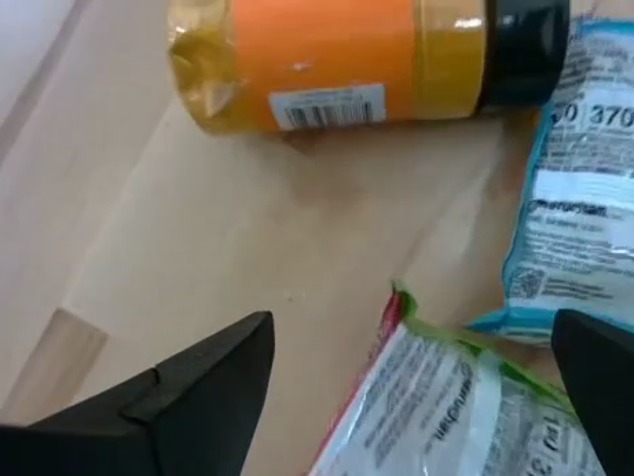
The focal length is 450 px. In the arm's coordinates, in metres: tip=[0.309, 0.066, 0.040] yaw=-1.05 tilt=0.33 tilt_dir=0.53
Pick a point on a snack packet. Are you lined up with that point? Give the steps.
Snack packet: at (451, 425)
Going straight down, the gripper lands at: (409, 311)
Offset right in the image ~ 0.012 m
Offset up in the image ~ -0.032 m
Image right, in the arm's axes = (cos(yaw), sin(yaw)) = (cos(-1.05), sin(-1.05)) = (0.498, -0.867)
Image up, in the arm's axes = (-sin(yaw), cos(yaw)) = (0.867, 0.498)
Move = offset right * image right + offset up * image up = 0.012 * (0.498, -0.867) + (-0.032) * (0.867, 0.498) = (-0.022, -0.026) m
New position = tip + move = (0.309, 0.066) + (-0.022, -0.026) = (0.287, 0.040) m
Distance to move = sqrt((-0.022)**2 + (-0.026)**2) = 0.034 m
Lined up (within 0.02 m)? 0.034 >= 0.02, so no
